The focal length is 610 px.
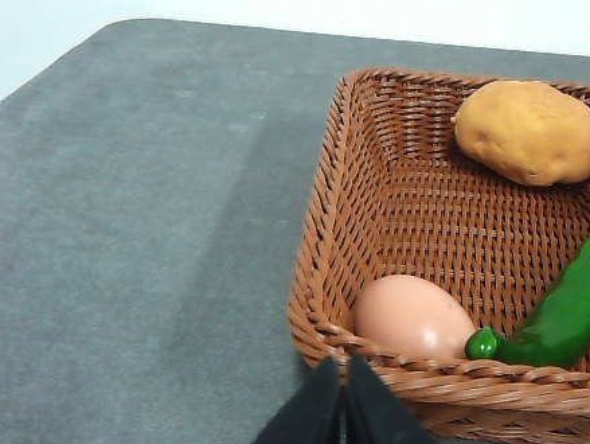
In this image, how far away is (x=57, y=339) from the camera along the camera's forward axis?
0.30 m

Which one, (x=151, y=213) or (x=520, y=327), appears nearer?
(x=520, y=327)

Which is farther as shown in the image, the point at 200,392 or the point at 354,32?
the point at 354,32

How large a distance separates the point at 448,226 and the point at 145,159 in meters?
0.22

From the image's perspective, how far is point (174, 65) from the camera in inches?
24.55

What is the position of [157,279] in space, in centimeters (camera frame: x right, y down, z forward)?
(-7.3, 3.1, 33.6)

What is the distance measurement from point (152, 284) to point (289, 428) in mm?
252

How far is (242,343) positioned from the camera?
0.30m

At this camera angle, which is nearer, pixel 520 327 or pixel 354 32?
pixel 520 327

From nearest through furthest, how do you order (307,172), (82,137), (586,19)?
(307,172), (82,137), (586,19)

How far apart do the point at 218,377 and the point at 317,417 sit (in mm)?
191

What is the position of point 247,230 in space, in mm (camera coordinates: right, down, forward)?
(-29, 5, 377)

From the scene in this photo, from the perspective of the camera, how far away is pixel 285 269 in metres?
0.34

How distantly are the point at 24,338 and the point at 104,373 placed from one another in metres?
0.05

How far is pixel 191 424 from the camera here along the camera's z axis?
257 millimetres

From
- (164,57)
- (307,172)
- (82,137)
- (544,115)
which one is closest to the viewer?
(544,115)

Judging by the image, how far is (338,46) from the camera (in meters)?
0.70

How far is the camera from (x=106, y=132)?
1.592 ft

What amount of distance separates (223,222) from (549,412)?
0.23m

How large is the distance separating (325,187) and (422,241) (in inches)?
3.42

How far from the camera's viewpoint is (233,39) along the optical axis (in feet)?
2.31

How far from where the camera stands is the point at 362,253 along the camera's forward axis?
320 mm

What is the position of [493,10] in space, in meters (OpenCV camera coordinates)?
(0.230, -0.245, 0.694)
